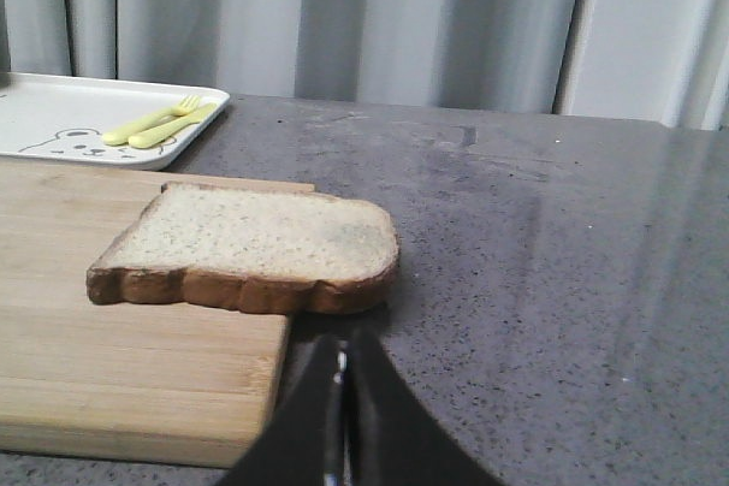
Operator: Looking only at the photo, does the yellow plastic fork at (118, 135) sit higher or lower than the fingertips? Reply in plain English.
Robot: The yellow plastic fork at (118, 135) is higher in the photo.
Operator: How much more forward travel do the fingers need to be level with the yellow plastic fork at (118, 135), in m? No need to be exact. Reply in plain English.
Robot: Depth-wise, along the approach, the yellow plastic fork at (118, 135) lies in front of the fingers by 0.40 meters.
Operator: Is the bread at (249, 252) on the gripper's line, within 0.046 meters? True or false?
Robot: false
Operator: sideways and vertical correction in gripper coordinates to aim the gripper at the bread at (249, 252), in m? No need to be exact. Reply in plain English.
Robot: To center the bread at (249, 252) on the tool axis, the gripper moves 0.05 meters left and 0.05 meters down.
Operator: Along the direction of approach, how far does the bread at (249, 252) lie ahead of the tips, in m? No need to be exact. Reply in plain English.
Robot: Ignoring sideways offset, the bread at (249, 252) is ahead of the fingertips along the gripper's pointing direction by 0.16 meters.
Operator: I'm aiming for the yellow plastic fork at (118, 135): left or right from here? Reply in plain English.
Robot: With the gripper as reference, the yellow plastic fork at (118, 135) sits to the left.
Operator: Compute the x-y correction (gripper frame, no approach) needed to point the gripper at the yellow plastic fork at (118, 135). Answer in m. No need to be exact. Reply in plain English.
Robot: The alignment correction needed for the yellow plastic fork at (118, 135) in the end effector's frame is 0.20 meters left and 0.04 meters down.
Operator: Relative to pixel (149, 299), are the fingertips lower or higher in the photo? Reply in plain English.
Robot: In the photo, the fingertips appear lower than pixel (149, 299).
